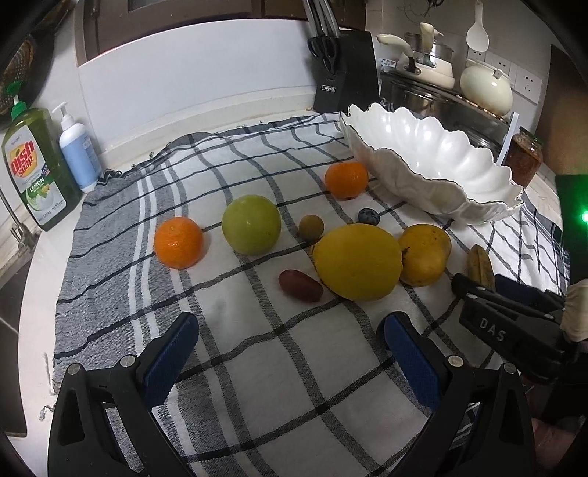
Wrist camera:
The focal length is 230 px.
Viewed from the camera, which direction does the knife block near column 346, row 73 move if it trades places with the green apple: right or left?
left
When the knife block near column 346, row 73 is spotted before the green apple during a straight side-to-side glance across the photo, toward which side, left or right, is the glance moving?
left
